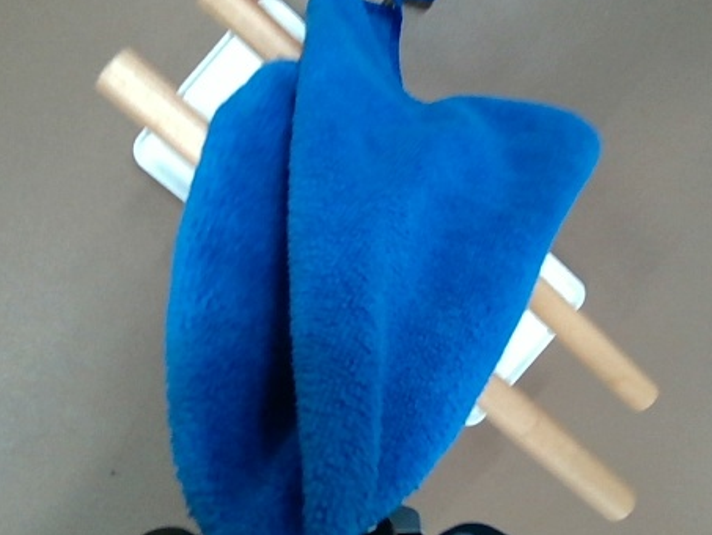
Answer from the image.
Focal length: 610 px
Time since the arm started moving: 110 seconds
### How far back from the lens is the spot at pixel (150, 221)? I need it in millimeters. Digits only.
313

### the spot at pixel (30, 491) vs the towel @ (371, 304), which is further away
spot at pixel (30, 491)

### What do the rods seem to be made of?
Light-coloured wood

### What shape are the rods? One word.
Cylindrical

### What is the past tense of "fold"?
Folded

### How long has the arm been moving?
The arm has been moving for 110 seconds.

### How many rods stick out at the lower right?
Two rods

